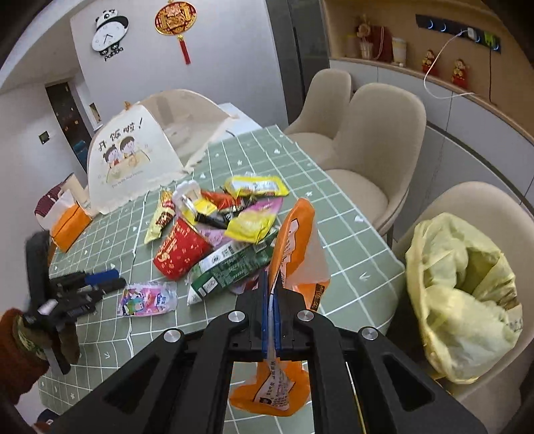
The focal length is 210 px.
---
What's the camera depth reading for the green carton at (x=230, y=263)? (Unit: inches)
10.1 inches.
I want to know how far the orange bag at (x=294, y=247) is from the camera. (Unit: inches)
5.0 inches.
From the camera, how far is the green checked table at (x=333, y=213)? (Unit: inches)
13.5 inches.
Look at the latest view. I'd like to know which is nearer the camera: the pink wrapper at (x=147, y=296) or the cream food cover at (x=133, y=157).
The pink wrapper.
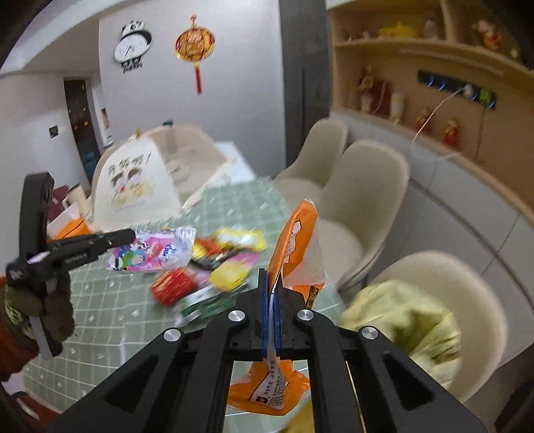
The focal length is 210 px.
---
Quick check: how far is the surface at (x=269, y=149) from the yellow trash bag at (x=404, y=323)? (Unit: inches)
84.2 inches.
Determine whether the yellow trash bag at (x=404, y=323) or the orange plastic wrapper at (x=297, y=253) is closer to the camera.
The orange plastic wrapper.
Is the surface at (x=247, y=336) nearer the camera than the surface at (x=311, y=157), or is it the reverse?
The surface at (x=247, y=336).
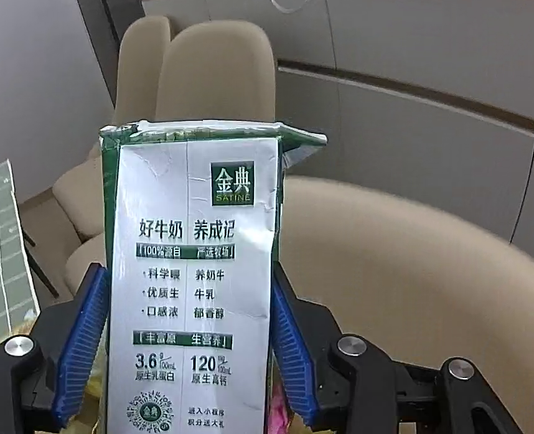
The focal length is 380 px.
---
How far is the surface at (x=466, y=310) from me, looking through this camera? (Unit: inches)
6.9 inches.
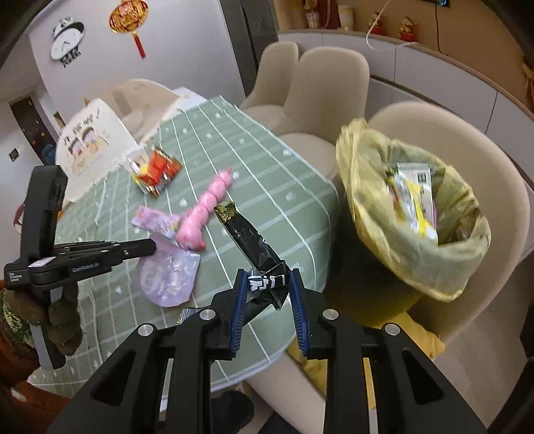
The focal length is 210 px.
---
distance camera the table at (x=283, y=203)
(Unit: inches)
11.1 inches.
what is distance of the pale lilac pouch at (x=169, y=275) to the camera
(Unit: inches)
7.9 inches.
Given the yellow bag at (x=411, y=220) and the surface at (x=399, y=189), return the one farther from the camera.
The surface at (x=399, y=189).
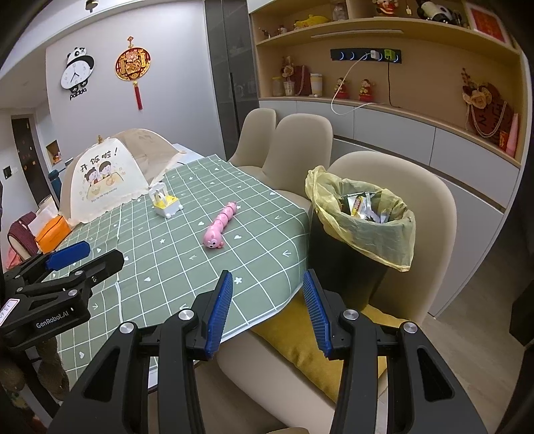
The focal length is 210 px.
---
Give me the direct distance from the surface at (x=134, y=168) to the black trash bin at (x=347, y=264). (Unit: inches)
29.3 inches.
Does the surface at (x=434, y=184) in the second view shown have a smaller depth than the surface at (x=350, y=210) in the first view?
No.
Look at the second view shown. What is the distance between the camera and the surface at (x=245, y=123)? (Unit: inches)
74.9 inches.
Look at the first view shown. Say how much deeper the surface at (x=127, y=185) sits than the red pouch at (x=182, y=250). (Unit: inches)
8.7 inches.
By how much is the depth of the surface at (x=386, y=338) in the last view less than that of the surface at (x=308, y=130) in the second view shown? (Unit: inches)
59.8 inches.
